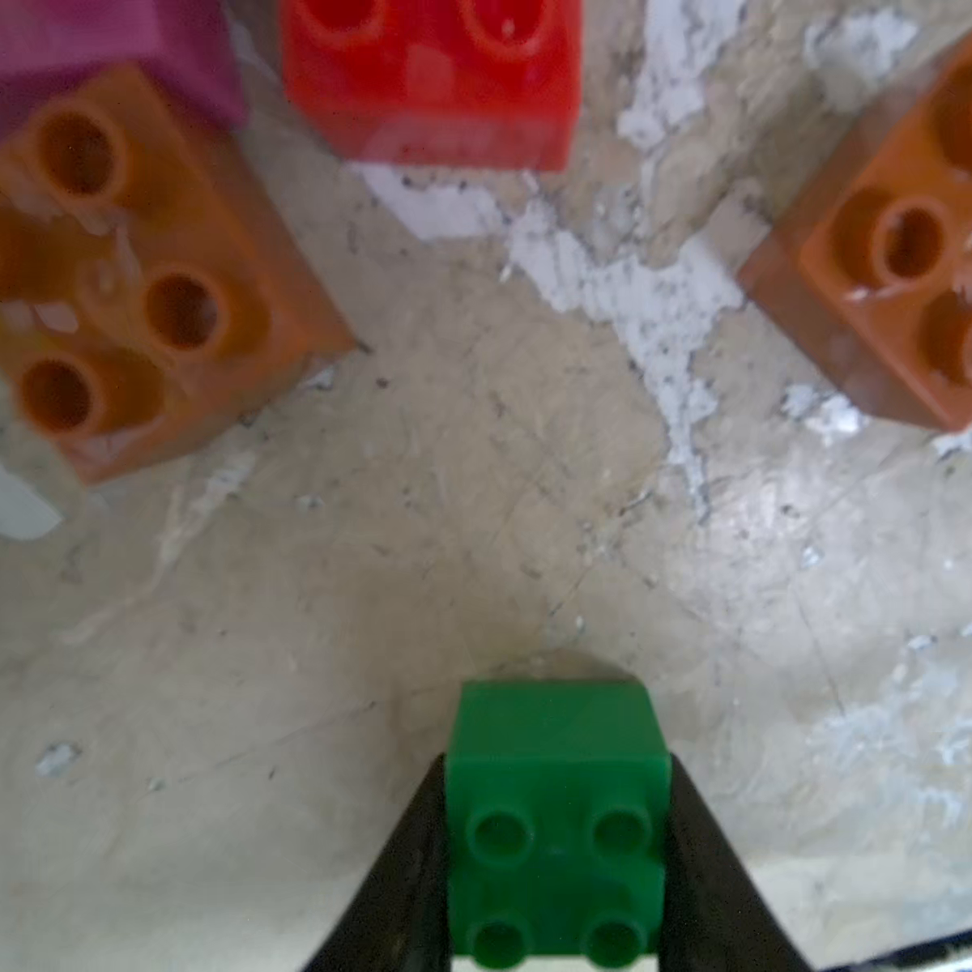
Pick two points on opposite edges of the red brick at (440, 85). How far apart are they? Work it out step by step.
Physical span ≈ 3.2 cm
Edges: (284, 85), (580, 85)
Span in the image = 580 - 284 = 296 px
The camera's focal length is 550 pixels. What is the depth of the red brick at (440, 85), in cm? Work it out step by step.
Depth = focal length · physical span / span in the image = 550 · 3.2 / 296 = 5.9 cm
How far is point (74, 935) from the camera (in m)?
0.100
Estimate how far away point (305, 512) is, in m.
0.086
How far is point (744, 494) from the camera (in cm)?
9.0
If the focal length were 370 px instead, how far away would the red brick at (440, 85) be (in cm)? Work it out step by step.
Depth = focal length · physical span / span in the image = 370 · 3.2 / 296 = 4.0 cm
